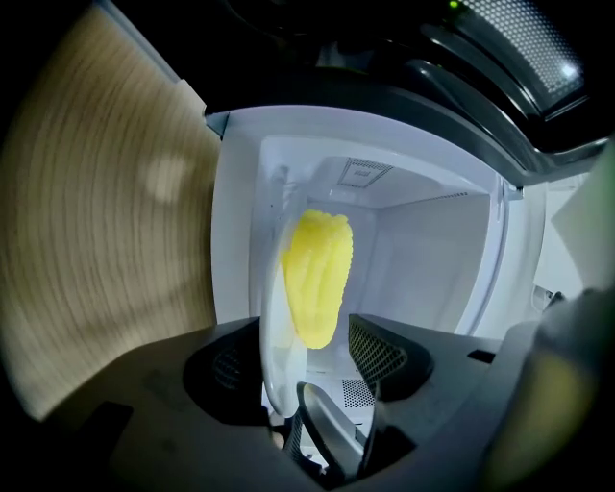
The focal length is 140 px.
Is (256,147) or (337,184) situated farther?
(337,184)

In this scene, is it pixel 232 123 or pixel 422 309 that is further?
pixel 422 309

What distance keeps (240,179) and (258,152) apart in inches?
0.72

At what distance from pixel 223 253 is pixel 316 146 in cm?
8.5

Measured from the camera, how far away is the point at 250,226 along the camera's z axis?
0.265ft

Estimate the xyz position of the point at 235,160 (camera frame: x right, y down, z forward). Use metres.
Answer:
(-0.043, -0.049, 0.072)

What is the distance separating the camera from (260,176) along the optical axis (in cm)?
8.0

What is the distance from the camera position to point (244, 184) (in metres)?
0.076

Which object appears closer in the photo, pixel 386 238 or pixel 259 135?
pixel 259 135

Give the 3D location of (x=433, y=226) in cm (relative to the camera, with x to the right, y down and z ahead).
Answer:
(14.3, -2.1, 13.7)

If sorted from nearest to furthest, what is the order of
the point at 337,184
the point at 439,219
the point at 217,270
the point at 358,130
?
the point at 358,130, the point at 217,270, the point at 439,219, the point at 337,184

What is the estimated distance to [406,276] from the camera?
18.9 centimetres

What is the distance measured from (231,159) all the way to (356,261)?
0.981 ft

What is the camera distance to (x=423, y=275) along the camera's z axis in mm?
153

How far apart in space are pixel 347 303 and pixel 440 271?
9.37 inches

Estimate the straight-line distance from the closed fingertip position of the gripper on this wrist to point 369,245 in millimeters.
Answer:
235

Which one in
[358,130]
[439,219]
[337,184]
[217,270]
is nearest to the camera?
[358,130]

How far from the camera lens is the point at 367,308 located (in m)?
0.289

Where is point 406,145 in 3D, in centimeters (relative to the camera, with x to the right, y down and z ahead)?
(5.2, -5.4, 6.1)

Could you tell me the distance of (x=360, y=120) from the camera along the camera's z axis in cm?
5.7

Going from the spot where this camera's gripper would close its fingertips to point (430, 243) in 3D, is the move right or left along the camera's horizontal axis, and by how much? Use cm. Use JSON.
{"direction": "right", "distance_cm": 13.5}

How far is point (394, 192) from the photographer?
184mm

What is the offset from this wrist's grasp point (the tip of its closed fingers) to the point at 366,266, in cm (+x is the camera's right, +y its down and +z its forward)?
(11.9, -0.4, 19.9)

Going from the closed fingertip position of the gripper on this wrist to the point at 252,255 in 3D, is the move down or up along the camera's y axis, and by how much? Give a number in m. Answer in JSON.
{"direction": "up", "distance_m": 0.047}

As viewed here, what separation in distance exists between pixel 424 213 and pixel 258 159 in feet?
0.624

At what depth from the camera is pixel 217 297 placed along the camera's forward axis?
0.087m

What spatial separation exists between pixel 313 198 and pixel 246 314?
0.248 metres
